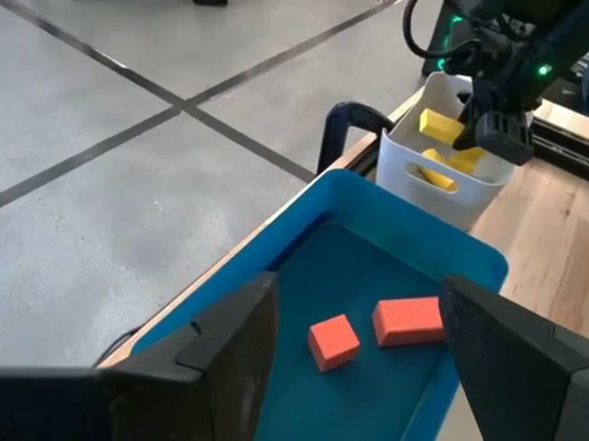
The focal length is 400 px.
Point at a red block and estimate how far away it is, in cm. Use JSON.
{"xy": [408, 322], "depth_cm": 32.6}
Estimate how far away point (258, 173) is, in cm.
168.9
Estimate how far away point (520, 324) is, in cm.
7.5
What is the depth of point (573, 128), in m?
0.623
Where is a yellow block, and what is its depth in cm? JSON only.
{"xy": [441, 124], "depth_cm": 44.8}
